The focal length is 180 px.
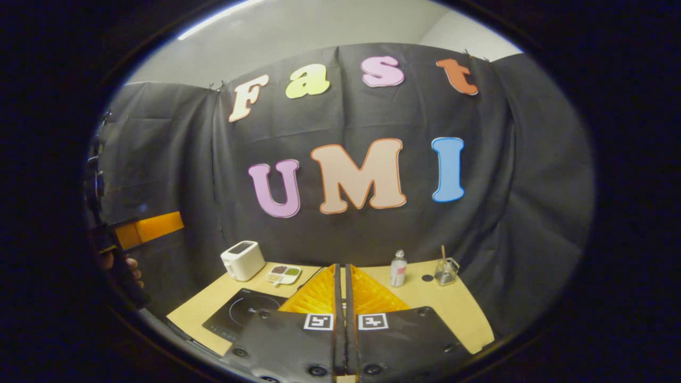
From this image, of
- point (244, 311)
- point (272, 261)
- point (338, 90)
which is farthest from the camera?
point (272, 261)

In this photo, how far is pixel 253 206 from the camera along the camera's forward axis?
0.79 meters

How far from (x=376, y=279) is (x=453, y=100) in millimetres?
980

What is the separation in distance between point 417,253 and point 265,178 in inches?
32.68

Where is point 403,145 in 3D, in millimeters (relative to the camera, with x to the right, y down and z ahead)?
(247, -229, 627)

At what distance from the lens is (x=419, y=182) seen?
647mm

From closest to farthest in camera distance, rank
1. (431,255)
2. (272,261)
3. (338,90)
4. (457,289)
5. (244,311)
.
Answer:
(244,311) → (457,289) → (338,90) → (431,255) → (272,261)

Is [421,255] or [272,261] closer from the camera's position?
[421,255]

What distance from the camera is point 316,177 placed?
28.28 inches

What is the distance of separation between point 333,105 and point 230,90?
79.9 centimetres

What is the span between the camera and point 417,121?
590 millimetres

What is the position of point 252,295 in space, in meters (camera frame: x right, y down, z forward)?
(-0.341, 0.436, 0.485)

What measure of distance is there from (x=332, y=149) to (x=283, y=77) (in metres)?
0.55

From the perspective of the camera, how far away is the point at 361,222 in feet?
2.41

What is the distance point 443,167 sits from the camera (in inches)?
23.93

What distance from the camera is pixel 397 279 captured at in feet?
1.90

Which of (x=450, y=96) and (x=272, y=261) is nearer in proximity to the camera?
(x=450, y=96)

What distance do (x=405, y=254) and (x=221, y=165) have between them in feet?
3.73

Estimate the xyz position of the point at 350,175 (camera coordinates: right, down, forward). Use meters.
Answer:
(0.039, -0.095, 0.692)

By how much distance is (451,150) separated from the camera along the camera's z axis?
0.58 metres

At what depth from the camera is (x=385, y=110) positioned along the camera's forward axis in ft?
1.99

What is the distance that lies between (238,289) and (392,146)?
97.7cm
